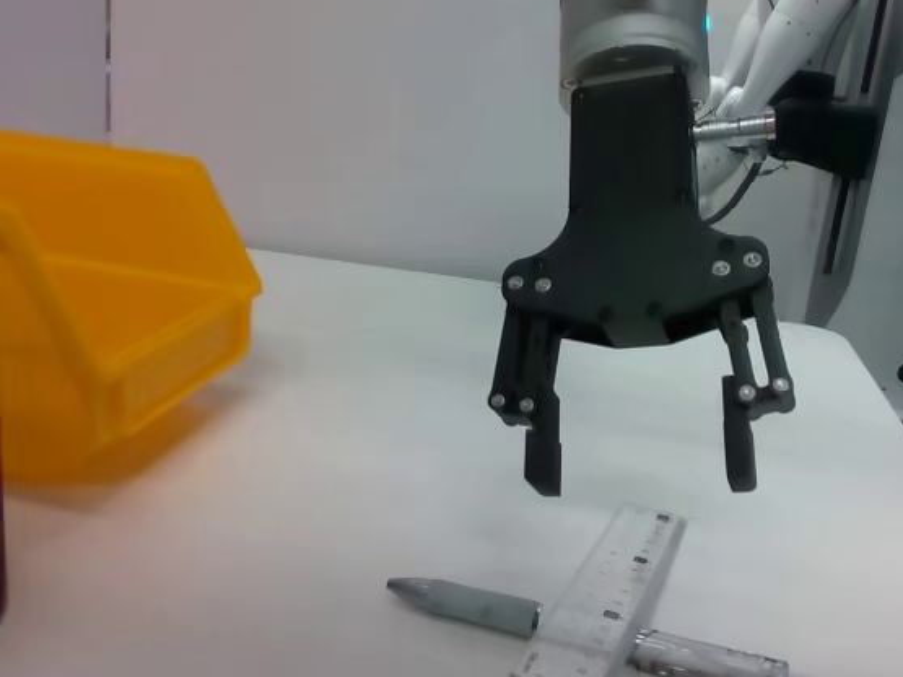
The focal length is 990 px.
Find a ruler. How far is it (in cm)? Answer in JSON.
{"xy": [586, 637], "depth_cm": 33.1}
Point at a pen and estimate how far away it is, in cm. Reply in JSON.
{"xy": [661, 653], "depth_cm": 33.3}
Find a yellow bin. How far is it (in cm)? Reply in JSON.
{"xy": [130, 285], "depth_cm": 50.4}
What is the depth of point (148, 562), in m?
0.368
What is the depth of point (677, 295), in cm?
31.6
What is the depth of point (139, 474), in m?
0.430
